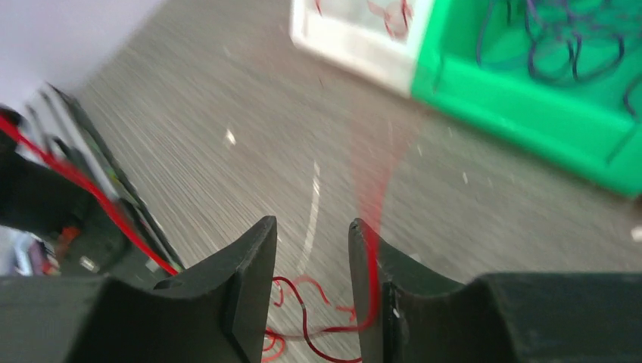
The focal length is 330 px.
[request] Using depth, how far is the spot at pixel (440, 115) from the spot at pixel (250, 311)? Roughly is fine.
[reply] Straight line: 18 centimeters.
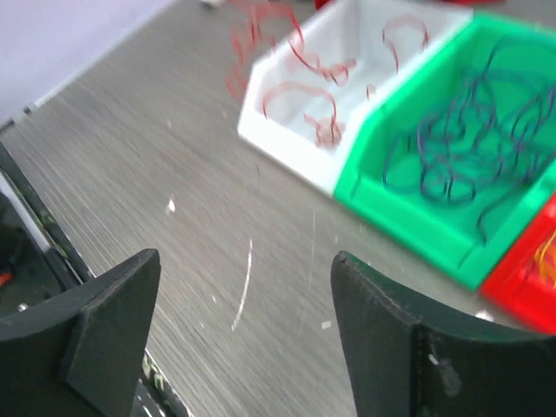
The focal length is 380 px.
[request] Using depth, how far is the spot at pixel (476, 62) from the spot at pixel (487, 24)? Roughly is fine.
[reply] Straight line: 3 centimeters.
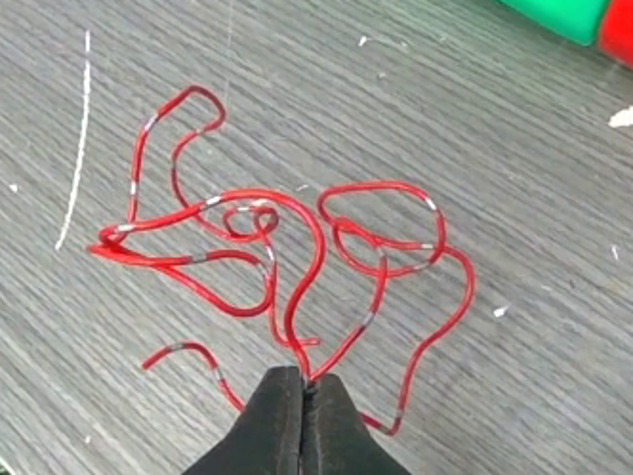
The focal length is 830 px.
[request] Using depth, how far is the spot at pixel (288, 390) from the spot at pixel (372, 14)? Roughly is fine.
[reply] Straight line: 16 centimeters.
